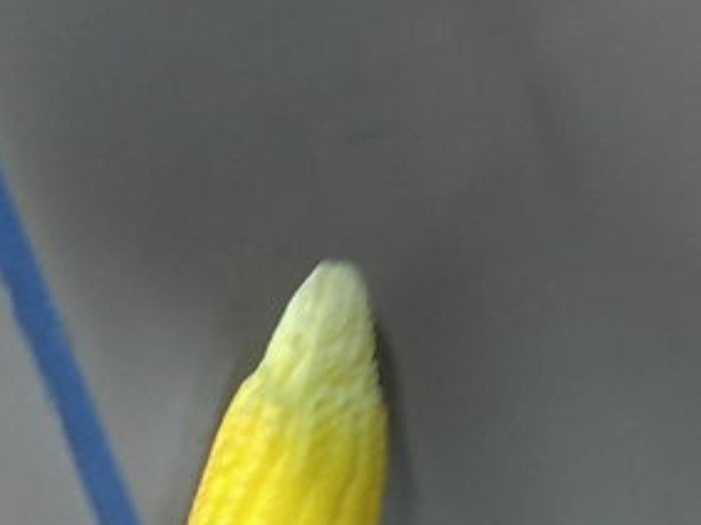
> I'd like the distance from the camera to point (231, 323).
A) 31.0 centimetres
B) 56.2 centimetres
A
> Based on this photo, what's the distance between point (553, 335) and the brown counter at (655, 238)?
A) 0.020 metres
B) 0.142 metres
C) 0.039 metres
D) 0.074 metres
C
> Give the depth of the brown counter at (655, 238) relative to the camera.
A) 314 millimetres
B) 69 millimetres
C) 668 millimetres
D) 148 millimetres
A
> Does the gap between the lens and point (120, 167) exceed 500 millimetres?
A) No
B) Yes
A
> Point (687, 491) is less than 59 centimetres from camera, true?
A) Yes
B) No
A
